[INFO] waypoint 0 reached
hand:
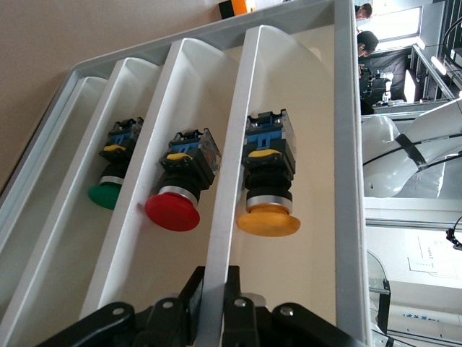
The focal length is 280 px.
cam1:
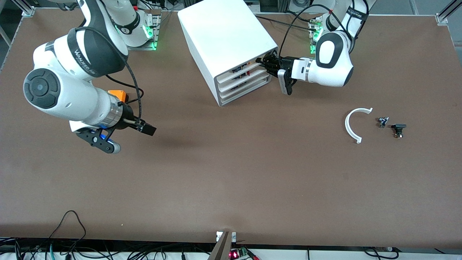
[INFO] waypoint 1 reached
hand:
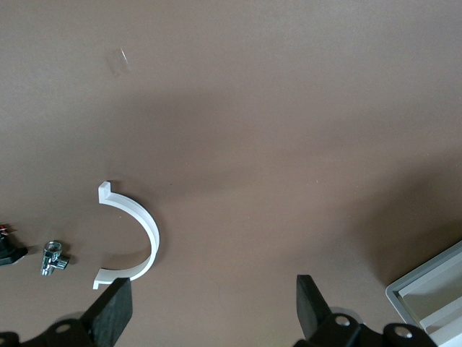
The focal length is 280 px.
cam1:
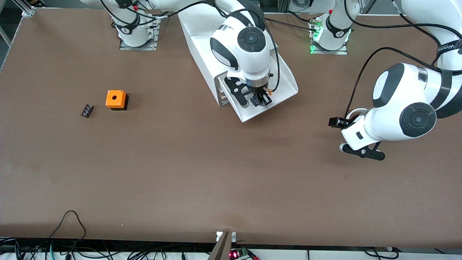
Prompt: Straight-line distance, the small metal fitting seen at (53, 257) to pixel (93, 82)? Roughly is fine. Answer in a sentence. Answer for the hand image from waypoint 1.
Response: In the real scene, the small metal fitting seen at (53, 257) and pixel (93, 82) are separated by 285mm, point to point.

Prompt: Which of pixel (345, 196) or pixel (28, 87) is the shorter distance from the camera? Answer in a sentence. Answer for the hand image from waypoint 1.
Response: The nearer to the camera, of pixel (345, 196) and pixel (28, 87), is pixel (28, 87).

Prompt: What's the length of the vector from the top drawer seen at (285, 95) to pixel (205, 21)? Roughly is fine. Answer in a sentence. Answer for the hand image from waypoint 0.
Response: Going straight from the top drawer seen at (285, 95) to pixel (205, 21) covers 449mm.

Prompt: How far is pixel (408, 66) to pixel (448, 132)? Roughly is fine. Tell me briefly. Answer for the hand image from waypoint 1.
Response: Straight-line distance, pixel (408, 66) to pixel (448, 132): 118mm.

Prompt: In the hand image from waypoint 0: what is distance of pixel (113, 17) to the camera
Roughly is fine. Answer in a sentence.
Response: Seen from the camera, pixel (113, 17) lies at a depth of 365mm.

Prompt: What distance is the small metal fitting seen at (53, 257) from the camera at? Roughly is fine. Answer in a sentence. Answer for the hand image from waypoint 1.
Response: The depth of the small metal fitting seen at (53, 257) is 442mm.

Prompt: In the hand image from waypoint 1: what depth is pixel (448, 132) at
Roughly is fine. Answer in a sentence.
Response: In camera coordinates, pixel (448, 132) has a depth of 391mm.

